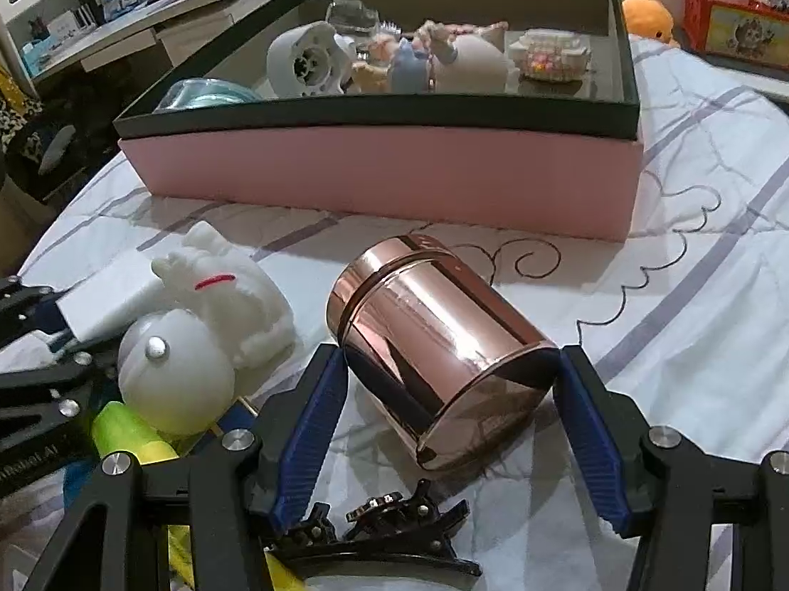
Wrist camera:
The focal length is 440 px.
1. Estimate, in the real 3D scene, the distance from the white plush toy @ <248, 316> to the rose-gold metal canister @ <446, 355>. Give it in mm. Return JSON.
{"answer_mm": 72}
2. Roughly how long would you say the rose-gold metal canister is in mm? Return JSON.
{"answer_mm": 62}
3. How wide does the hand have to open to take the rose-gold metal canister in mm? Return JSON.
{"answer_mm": 40}
